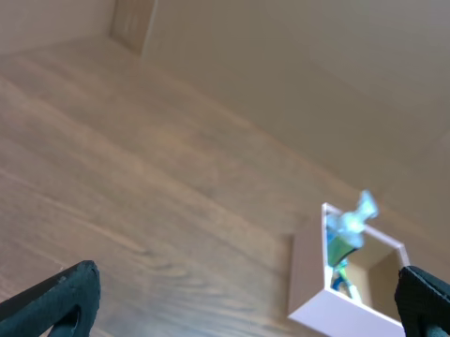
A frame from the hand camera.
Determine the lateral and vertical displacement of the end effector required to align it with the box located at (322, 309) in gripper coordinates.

Right: 4.2 in and down: 12.2 in

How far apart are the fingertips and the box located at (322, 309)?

About 16.0 in

